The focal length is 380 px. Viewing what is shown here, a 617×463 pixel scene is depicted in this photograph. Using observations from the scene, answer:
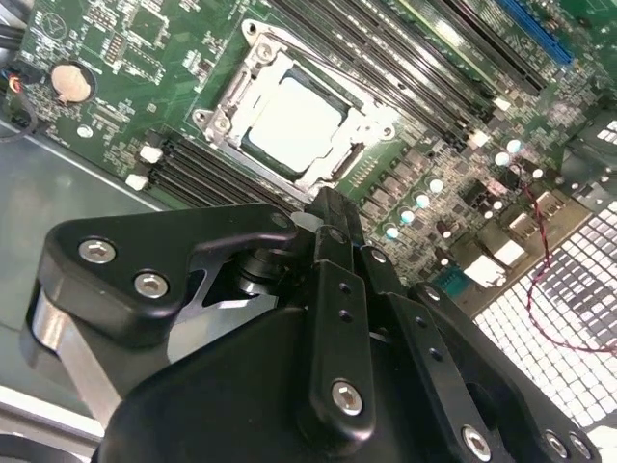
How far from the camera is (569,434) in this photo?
0.081 meters

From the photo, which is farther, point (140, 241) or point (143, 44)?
point (143, 44)

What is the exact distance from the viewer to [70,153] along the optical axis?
0.233 metres

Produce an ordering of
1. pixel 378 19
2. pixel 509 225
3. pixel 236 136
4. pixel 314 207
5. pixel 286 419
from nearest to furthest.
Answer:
1. pixel 286 419
2. pixel 314 207
3. pixel 378 19
4. pixel 236 136
5. pixel 509 225

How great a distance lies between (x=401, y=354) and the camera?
0.278ft

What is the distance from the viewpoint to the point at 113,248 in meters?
0.074

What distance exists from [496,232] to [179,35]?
8.84 inches

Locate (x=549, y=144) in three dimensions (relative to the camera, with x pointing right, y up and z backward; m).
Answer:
(0.151, 0.053, -0.235)

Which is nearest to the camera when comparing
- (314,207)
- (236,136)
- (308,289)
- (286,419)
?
(286,419)

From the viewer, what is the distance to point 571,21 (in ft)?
0.550

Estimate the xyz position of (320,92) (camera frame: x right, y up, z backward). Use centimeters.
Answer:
(0.8, 7.7, -21.4)

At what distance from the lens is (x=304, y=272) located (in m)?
0.114

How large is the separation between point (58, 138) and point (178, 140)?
75 millimetres

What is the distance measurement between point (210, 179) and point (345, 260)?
153 mm

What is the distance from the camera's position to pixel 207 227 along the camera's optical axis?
0.308 feet

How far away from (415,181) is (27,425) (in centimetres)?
22.3

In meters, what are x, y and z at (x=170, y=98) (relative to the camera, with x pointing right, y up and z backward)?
(-0.079, 0.075, -0.219)

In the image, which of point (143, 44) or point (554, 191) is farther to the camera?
point (554, 191)

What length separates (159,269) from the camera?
0.244ft

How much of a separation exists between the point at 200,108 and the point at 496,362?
0.645 feet

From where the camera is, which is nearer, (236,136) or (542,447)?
(542,447)

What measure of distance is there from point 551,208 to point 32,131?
0.314m

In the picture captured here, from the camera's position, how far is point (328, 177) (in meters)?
0.240
